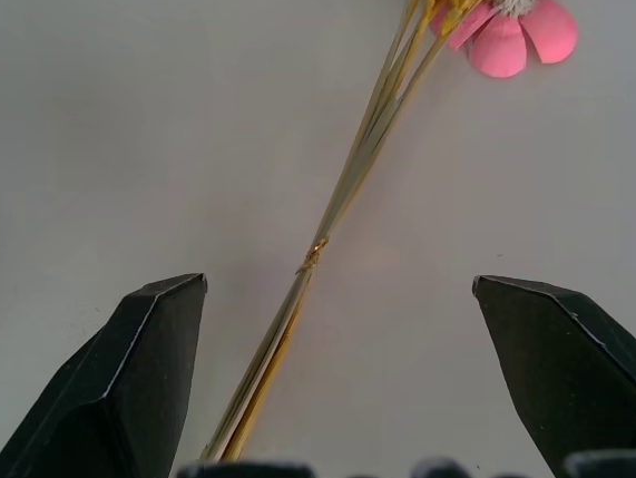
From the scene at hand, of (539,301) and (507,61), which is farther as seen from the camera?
(507,61)

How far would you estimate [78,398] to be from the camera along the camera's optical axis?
56 mm

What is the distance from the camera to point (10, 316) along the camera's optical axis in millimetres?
130

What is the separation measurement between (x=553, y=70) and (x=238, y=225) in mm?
129

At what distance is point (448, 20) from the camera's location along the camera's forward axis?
15.4cm

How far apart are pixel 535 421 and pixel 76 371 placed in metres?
0.077

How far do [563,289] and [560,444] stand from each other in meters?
0.026

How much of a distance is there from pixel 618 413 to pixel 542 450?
0.021 meters

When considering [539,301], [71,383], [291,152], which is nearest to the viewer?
[71,383]

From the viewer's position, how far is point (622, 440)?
0.062 metres

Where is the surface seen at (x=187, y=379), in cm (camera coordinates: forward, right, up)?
(8.6, -2.6, -2.8)

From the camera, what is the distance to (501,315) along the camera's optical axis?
3.62 inches

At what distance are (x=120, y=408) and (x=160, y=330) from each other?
15 mm

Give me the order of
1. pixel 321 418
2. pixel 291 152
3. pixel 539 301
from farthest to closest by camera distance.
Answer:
pixel 291 152 > pixel 321 418 > pixel 539 301

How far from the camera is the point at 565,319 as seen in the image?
0.235ft

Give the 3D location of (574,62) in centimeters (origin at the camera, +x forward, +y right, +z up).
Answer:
(16.7, 9.5, 6.6)

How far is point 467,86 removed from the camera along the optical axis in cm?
15.9

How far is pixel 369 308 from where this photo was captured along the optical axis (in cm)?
11.6

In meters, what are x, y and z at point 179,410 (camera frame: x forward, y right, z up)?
(0.079, -0.025, -0.031)

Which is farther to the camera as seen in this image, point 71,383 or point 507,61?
point 507,61

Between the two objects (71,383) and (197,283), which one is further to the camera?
(197,283)

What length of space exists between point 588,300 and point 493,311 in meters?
0.023

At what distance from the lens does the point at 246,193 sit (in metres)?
0.141
